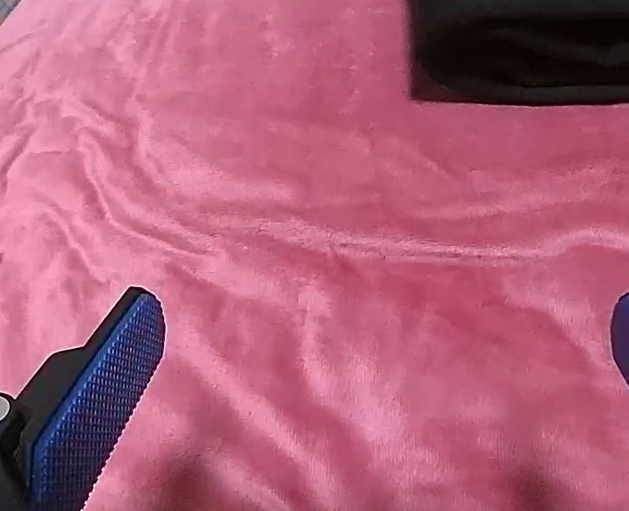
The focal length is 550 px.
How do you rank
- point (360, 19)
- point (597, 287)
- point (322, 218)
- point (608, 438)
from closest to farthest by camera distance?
point (608, 438) < point (597, 287) < point (322, 218) < point (360, 19)

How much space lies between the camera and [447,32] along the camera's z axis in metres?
0.229

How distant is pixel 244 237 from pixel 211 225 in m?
0.017

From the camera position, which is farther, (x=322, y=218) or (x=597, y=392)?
(x=322, y=218)

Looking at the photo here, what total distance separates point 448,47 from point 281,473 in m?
0.194

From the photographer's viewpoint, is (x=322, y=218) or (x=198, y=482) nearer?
(x=198, y=482)

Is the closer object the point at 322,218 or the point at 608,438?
the point at 608,438

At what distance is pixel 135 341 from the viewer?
108 mm

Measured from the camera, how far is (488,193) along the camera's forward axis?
0.744ft

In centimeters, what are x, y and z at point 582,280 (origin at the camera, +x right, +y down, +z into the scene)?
(10.5, 1.3, 20.0)

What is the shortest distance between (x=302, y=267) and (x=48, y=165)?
0.153m

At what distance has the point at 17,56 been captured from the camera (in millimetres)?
339

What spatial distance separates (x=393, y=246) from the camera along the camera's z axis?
8.64 inches

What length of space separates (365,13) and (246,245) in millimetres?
173

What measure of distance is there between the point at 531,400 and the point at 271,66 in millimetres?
214

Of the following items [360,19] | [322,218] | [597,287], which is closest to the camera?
[597,287]

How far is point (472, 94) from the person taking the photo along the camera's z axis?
0.840 ft

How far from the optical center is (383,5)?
0.310 metres

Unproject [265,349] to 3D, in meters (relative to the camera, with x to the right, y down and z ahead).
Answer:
(-0.019, 0.035, 0.202)

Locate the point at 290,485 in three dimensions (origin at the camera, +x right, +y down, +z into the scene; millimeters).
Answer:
(-10, 77, 172)

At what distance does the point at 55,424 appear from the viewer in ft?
0.252

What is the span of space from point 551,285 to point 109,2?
0.353 m

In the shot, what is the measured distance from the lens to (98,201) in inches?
9.82
